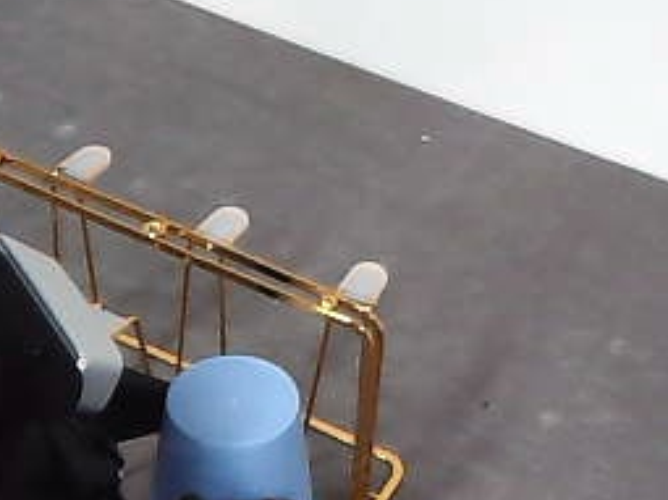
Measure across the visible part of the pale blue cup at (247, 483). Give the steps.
Physical size ~ 6.7 cm
Edge pixels: (152, 491), (309, 479)
Apparent size = sqrt((309 - 152)**2 + (491 - 479)**2) = 157 px
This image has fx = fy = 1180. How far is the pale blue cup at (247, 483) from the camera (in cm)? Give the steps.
Distance from the camera = focal length * physical size / apparent size = 1180 * 6.7 / 157 = 50.4 cm
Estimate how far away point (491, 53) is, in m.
0.899
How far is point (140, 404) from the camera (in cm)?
47.8
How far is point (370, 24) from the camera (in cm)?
92.6
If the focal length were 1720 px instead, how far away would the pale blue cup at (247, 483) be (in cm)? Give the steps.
Distance from the camera = focal length * physical size / apparent size = 1720 * 6.7 / 157 = 73.4 cm
